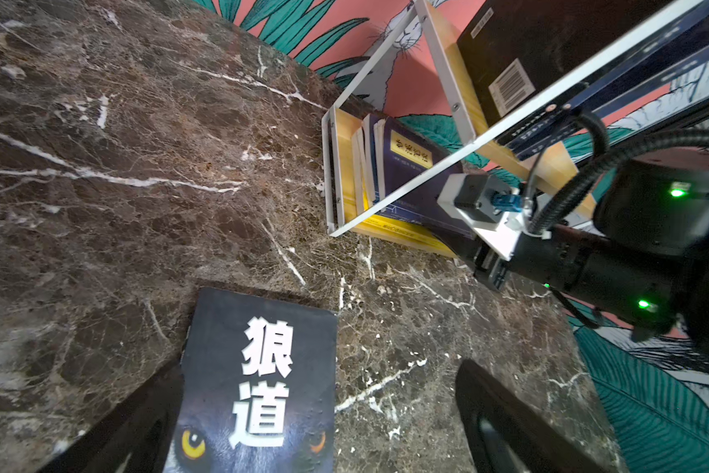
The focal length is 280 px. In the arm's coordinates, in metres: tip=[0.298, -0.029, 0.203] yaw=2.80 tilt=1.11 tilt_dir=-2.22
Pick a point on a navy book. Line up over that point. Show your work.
Navy book: pixel (255, 422)
Going straight down, the gripper lands at: (198, 394)
Offset right in the picture ≈ 0.049 m
Offset up in the picture ≈ -0.020 m
Picture right, in the arm's axes = (cos(yaw), sin(yaw)) = (cos(2.80), sin(2.80)) = (-0.942, 0.335)
Picture up, in the arm's axes = (-sin(yaw), cos(yaw)) = (-0.335, -0.942)
Move = offset right · picture right + offset up · picture up = 0.049 · (-0.942, 0.335) + (-0.020) · (-0.335, -0.942) = (-0.039, 0.035) m
New position = tip + move = (0.298, -0.029) + (-0.039, 0.035) = (0.259, 0.006) m
Distance to move = √((-0.039)² + 0.035²) = 0.052 m
Lined up to begin with (within 0.02 m)? 0.052 ≥ 0.02, so no
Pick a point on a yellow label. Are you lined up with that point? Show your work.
Yellow label: pixel (404, 147)
Going straight down, the gripper lands at: (198, 394)
Offset right in the picture ≈ 0.208 m
Offset up in the picture ≈ 0.283 m
Picture right, in the arm's axes = (cos(yaw), sin(yaw)) = (cos(2.80), sin(2.80)) = (-0.942, 0.335)
Picture up, in the arm's axes = (-sin(yaw), cos(yaw)) = (-0.335, -0.942)
Move = offset right · picture right + offset up · picture up = 0.208 · (-0.942, 0.335) + 0.283 · (-0.335, -0.942) = (-0.291, -0.197) m
New position = tip + move = (0.298, -0.029) + (-0.291, -0.197) = (0.007, -0.226) m
Distance to move = √((-0.291)² + (-0.197)²) = 0.351 m
Lined up (within 0.02 m)? 0.351 ≥ 0.02, so no
